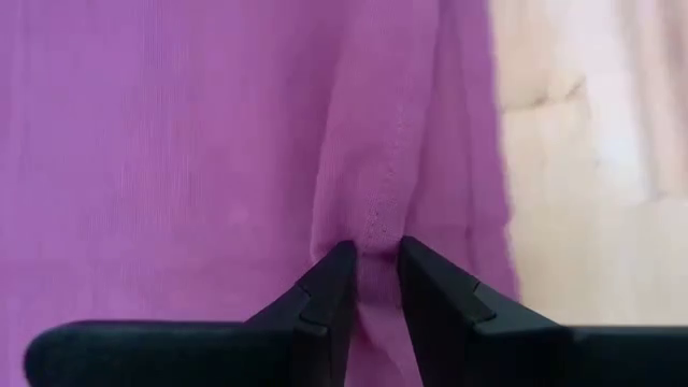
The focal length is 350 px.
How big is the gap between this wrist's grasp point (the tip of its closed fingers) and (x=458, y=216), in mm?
33

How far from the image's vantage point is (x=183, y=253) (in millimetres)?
125

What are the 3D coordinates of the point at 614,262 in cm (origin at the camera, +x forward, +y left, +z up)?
(11.8, -9.1, -2.2)

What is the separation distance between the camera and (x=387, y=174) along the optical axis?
0.388ft

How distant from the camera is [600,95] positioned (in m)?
0.121

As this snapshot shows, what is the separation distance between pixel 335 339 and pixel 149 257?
9.4cm

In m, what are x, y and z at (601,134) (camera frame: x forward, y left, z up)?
(0.120, -0.089, 0.022)

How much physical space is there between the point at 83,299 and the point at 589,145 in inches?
7.42

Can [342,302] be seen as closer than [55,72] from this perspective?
Yes

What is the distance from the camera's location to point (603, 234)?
0.118 m

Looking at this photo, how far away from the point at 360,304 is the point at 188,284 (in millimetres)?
63

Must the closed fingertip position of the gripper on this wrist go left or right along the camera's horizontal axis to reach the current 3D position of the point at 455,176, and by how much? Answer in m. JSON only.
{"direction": "right", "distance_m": 0.028}

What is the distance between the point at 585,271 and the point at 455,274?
0.071 metres

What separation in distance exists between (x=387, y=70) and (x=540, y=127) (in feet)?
0.188

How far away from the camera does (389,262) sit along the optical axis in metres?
0.111

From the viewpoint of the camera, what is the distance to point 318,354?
4.6 centimetres

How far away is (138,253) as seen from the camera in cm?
12.5

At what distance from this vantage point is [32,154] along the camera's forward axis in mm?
127

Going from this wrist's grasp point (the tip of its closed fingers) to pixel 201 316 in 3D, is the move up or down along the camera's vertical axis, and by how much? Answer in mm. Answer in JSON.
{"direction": "down", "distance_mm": 24}

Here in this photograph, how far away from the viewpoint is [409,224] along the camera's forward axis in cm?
12.0

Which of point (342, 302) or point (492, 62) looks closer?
point (342, 302)

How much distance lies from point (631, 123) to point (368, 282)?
0.350 ft

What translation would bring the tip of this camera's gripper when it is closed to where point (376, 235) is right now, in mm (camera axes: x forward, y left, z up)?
(4, 0, 6)

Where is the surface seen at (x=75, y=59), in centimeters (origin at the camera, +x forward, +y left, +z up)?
(12.9, 10.1, 5.1)
